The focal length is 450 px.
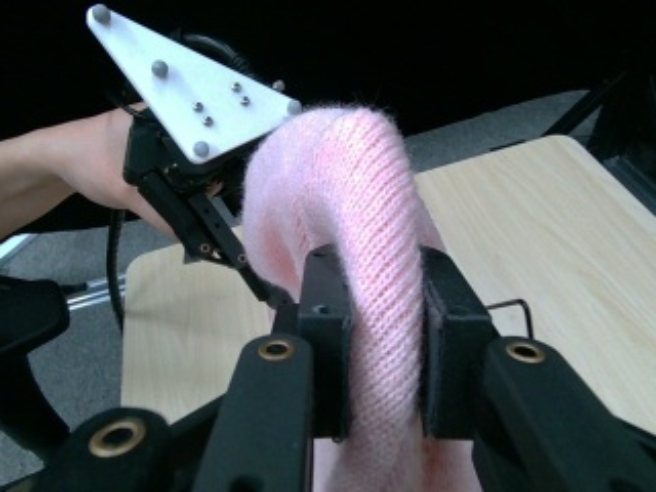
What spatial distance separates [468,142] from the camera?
60.45 inches

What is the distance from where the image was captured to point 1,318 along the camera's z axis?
1.531 ft

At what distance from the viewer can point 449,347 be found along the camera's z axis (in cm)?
7.8

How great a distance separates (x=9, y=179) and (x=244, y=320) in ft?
0.826

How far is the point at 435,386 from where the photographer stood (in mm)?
80

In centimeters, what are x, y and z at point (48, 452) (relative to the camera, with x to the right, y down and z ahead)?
(-39.6, 29.2, 62.8)

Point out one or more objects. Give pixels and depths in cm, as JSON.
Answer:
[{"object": "knit", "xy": [372, 298], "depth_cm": 8.2}]

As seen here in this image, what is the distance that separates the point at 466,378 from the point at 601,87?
146.9cm

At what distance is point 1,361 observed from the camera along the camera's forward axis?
44.8cm

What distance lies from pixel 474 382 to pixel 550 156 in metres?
0.566

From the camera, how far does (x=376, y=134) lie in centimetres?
8.6

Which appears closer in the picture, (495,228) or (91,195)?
(91,195)

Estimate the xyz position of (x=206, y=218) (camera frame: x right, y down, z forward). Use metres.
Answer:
(-0.068, -0.015, 0.249)

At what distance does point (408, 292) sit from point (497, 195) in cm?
49.6

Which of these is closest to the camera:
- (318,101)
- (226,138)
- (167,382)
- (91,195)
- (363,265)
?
(363,265)

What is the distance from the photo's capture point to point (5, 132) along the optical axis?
918mm

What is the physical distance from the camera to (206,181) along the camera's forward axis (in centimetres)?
24.2

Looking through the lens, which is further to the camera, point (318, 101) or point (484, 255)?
point (318, 101)
